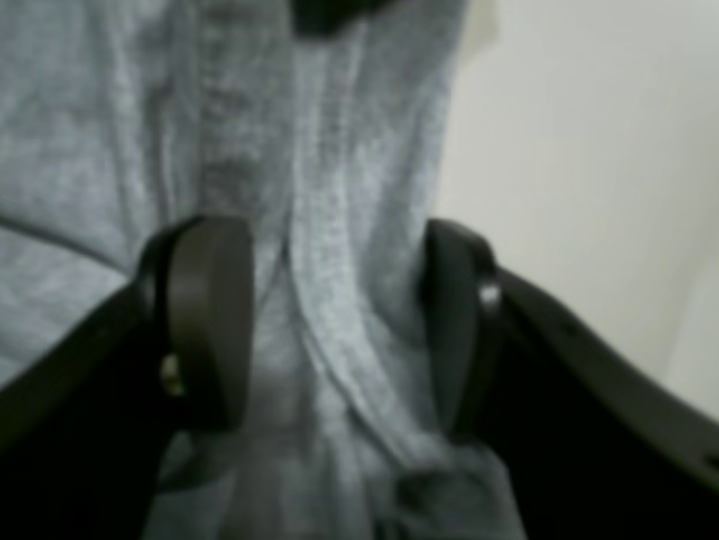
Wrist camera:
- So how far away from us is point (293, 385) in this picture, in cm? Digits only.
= 11.4
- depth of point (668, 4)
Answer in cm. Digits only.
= 9.4
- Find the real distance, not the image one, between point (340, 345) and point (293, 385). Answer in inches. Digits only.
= 0.6
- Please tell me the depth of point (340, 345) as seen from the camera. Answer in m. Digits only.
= 0.112
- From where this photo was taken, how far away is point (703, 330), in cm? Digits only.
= 10.1
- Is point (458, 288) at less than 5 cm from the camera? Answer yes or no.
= no
